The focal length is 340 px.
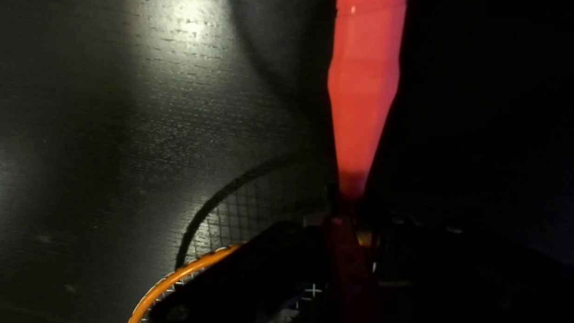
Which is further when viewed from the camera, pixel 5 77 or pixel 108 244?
pixel 108 244

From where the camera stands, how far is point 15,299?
0.976 ft

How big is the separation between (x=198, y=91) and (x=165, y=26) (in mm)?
36

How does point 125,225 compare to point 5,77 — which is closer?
point 5,77

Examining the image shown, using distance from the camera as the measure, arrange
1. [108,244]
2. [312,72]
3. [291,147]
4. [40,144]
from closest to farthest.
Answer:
[312,72] → [291,147] → [40,144] → [108,244]

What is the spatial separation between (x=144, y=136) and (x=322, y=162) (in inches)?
4.28

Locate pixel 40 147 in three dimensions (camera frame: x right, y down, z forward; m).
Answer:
(-0.159, -0.009, 0.221)

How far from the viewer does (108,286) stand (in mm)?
271

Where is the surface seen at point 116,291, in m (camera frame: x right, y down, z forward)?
(-0.136, 0.104, 0.272)

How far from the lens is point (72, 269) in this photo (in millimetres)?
269

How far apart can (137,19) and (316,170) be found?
0.12 meters

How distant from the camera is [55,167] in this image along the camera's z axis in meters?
0.23

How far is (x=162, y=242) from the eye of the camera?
0.24m

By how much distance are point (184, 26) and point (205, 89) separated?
0.109 feet

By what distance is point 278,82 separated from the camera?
17.9cm

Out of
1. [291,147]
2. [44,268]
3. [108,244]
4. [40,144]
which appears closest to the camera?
[291,147]

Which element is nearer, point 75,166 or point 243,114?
point 243,114

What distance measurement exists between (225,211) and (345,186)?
102mm

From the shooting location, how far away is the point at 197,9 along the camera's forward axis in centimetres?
17.0

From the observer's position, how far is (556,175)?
0.18 m

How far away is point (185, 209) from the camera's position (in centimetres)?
22.7

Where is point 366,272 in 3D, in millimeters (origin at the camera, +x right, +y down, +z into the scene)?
(21, 30, 92)

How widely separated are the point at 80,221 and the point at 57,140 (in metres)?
0.06
